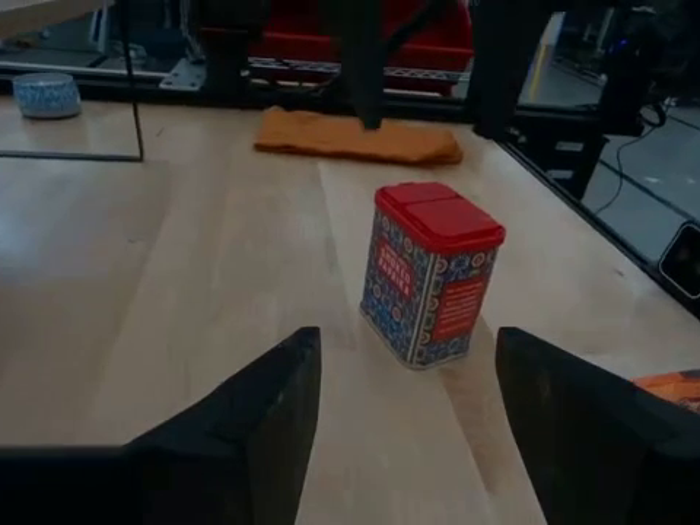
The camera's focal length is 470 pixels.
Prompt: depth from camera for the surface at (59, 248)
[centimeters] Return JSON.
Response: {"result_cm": 32.2}

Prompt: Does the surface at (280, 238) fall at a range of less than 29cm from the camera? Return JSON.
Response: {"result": false}

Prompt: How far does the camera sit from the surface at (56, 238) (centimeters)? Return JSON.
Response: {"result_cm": 33.2}

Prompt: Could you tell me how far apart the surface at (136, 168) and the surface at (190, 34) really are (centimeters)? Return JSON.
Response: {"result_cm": 26.4}

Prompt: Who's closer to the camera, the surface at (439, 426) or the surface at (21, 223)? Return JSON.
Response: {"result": "surface at (439, 426)"}

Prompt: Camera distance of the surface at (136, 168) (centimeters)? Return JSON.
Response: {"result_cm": 44.4}

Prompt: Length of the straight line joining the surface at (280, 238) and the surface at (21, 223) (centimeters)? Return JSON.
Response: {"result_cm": 18.4}

